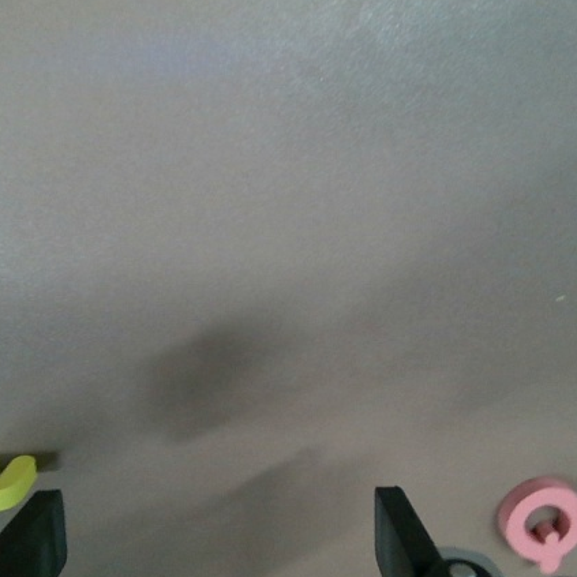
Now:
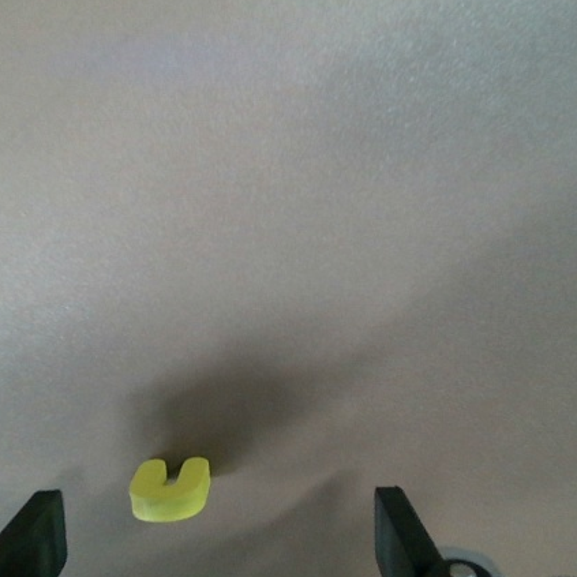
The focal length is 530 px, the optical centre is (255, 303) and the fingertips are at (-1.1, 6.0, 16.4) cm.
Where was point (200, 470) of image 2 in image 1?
[23, 468]
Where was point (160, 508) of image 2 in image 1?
out of view
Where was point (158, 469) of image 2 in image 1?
out of view
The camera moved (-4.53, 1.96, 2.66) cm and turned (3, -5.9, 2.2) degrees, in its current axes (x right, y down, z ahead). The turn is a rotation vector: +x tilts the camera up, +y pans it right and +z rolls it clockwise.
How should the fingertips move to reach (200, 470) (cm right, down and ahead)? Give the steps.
Same point in image 1: (23, 468)
Lens distortion: small
Without the rotation = (23, 468) rotated by (-3, 5.9, -2.2) degrees = (89, 500)
Parallax in x = 89 - 200 = -111 px
Pixels from centre = 89 - 255 = -166 px
Depth = (focal length * move right - pixels from centre * move ahead) / parallax = (530 * (-4.53) - (-166) * 2.66) / (-111) = (-2400.9 - (-441.56)) / (-111) = -1959.34 / (-111) = 17.7 cm
Right of the camera = (x - centre x) * depth / focal length = (200 - 255) * 17.7 / 530 = -1.8 cm
Down from the camera = (y - centre y) * depth / focal length = (470 - 303) * 17.7 / 530 = 5.6 cm
From the fingertips = (right, down, depth) - fingertips = (-1.8, 5.6, 17.7) - (-1.1, 6.0, 16.4) = (-0.7, -0.4, 1.3) cm
Would the fingertips close on that exact spot? maybe
